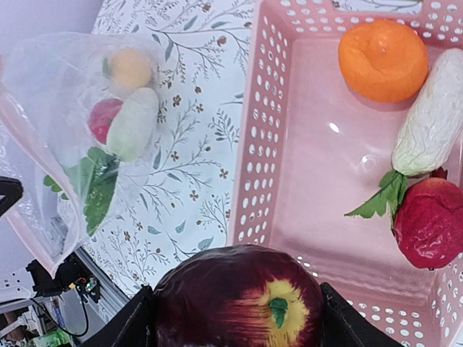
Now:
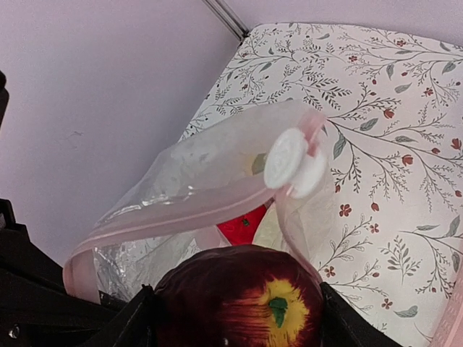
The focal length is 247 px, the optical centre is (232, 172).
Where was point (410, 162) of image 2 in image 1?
[224, 42]
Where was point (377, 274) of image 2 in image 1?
[209, 147]
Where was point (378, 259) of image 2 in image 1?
[207, 134]
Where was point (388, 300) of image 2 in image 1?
[223, 170]
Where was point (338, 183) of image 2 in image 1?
[169, 81]
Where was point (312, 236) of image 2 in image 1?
[153, 129]
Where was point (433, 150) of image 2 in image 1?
[246, 25]
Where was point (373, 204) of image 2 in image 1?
[196, 88]
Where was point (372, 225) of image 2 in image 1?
[198, 106]
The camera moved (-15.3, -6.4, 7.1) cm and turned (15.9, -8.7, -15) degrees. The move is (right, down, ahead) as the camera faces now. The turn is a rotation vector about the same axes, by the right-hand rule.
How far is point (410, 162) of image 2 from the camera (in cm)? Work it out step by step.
Same point in image 1: (224, 42)
Lens distortion: too large to triangulate
Estimated depth ≈ 25.3 cm
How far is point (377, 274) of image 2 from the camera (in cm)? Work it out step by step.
Same point in image 1: (209, 147)
Lens distortion: too large to triangulate
Estimated depth ≈ 23.5 cm
